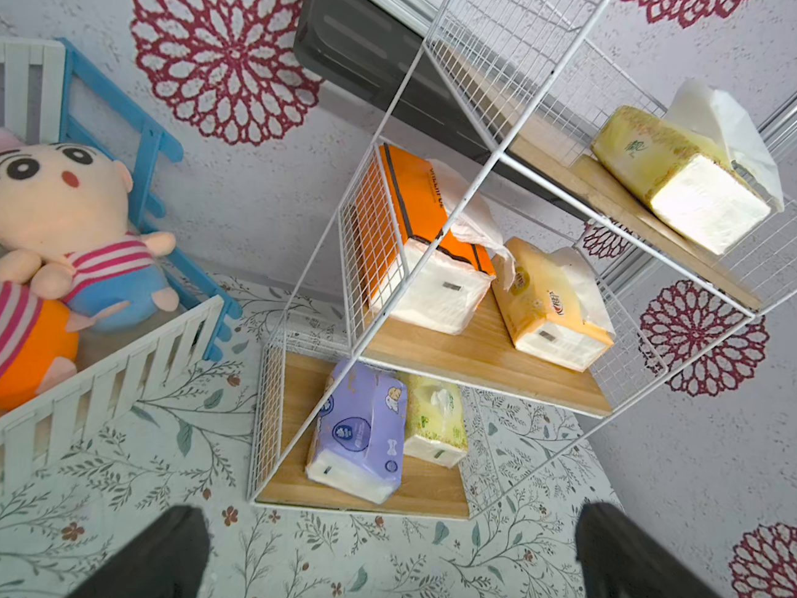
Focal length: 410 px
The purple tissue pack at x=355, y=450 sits 38 cm from the gripper's fingertips.
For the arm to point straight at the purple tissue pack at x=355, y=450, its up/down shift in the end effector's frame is 26 cm down.
